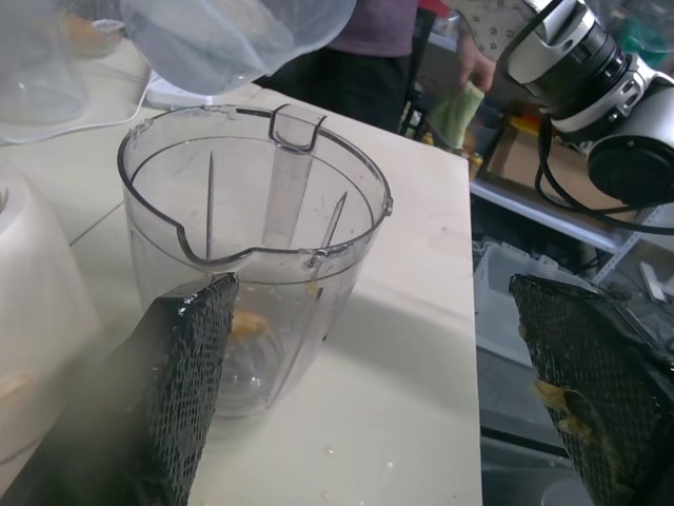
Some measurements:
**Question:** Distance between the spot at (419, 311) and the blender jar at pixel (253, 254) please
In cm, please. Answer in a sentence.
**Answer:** That's roughly 28.7 centimeters.

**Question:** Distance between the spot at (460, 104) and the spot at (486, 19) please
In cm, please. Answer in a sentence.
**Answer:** That's roughly 71.7 centimeters.

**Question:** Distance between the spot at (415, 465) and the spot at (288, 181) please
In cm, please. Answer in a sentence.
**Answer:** That's roughly 21.8 centimeters.

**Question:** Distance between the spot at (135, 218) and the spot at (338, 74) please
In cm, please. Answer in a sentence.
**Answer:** That's roughly 73.8 centimeters.

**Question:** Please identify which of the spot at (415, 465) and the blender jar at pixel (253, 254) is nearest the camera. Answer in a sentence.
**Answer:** The blender jar at pixel (253, 254) is nearer the lens.

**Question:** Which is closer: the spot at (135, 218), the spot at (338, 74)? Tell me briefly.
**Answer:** Closer: the spot at (135, 218)

